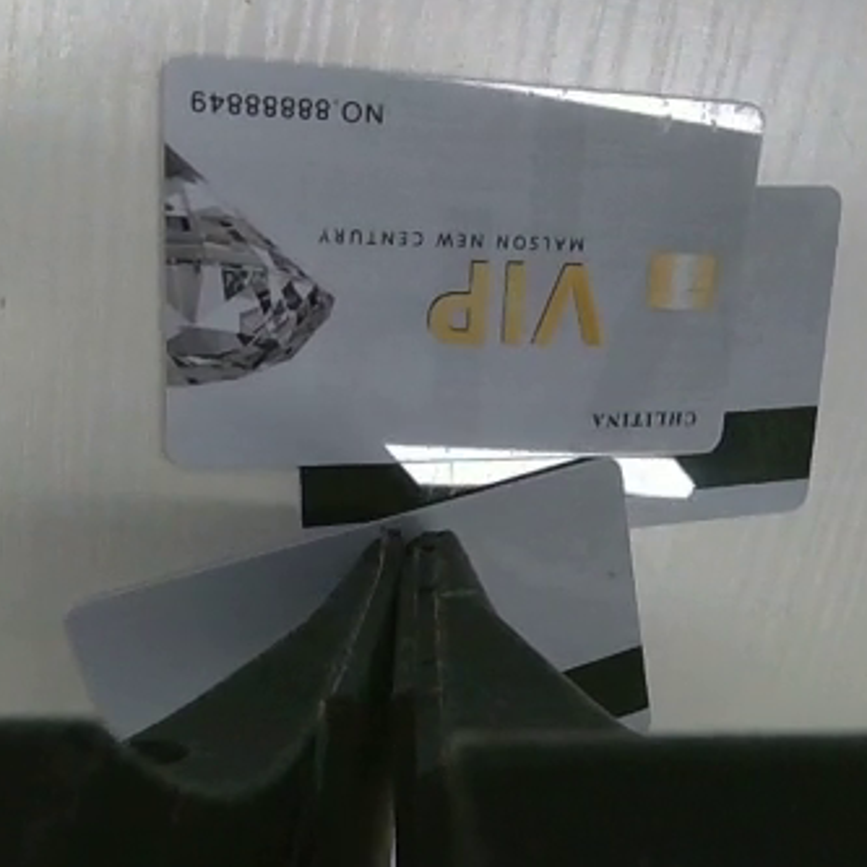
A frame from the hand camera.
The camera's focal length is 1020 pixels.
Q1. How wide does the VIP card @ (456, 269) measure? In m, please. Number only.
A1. 0.051

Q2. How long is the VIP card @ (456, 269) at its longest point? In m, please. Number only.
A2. 0.085

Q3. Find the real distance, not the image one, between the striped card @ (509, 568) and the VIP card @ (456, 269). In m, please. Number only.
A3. 0.047

